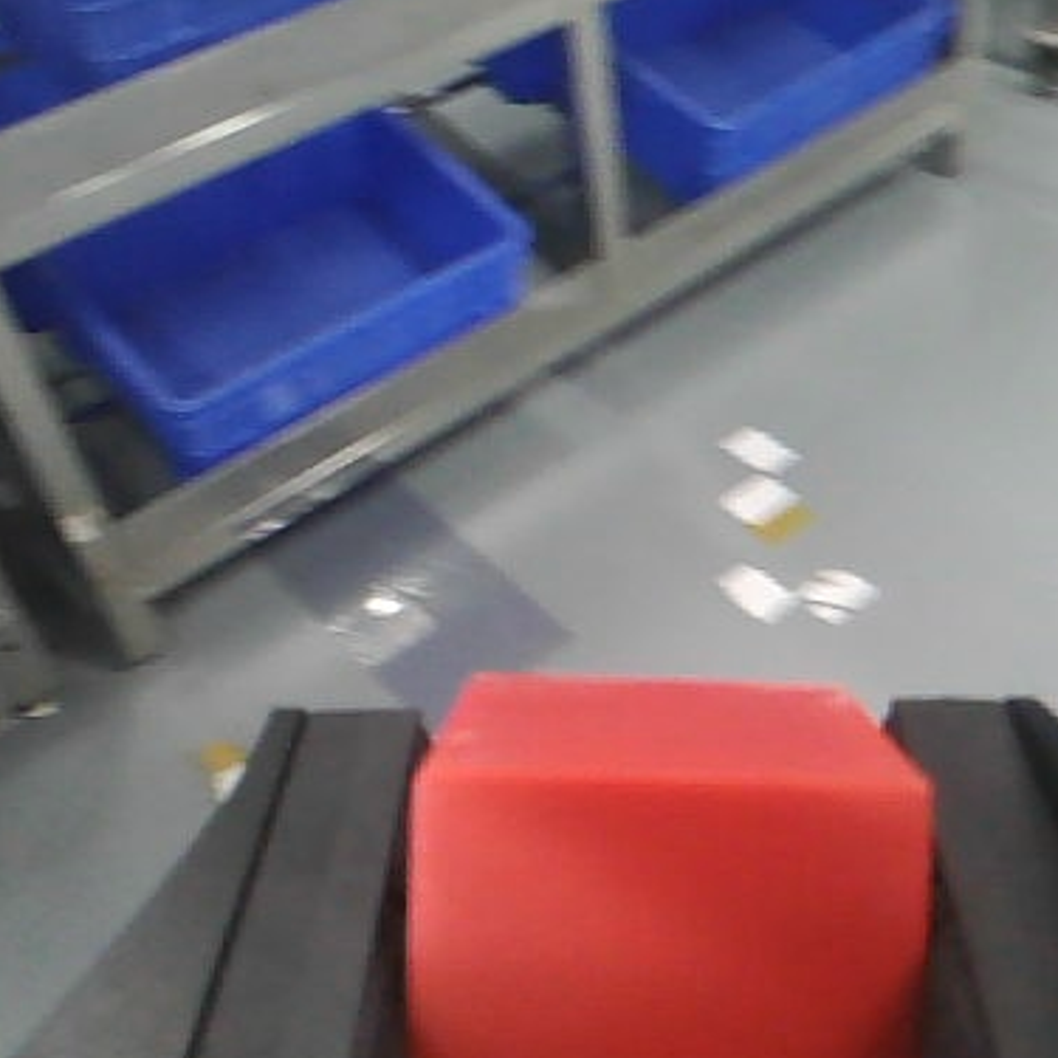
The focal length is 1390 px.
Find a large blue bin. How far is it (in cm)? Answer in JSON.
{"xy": [235, 306], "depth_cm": 153.9}
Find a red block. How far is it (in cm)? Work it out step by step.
Location: (667, 884)
Endpoints: (410, 909), (929, 909)
Size in pixels = 929 - 410 = 519 px
Real size: about 3.0 cm
Depth = focal length * real size / size in pixels = 1390 * 3.0 / 519 = 8.0 cm
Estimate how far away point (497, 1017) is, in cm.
7.8
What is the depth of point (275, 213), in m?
1.620
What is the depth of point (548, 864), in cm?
8.2
